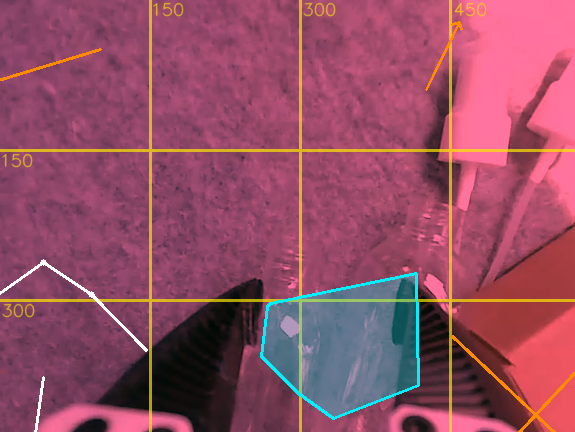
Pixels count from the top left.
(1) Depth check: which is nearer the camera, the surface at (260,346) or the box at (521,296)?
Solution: The box at (521,296) is the nearer one.
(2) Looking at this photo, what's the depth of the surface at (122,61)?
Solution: Maybe 15.1 centimetres.
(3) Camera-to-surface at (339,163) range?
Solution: 15.7 centimetres from the camera.
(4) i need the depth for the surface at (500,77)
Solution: Roughly 13.9 centimetres.
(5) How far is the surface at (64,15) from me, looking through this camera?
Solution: About 14.9 centimetres.
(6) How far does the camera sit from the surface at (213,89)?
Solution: About 15.3 centimetres from the camera.
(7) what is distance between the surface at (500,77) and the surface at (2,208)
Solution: Around 18.8 centimetres.
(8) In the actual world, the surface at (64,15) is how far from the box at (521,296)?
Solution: Straight line: 19.2 centimetres.
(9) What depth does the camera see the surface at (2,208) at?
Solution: 15.5 centimetres.
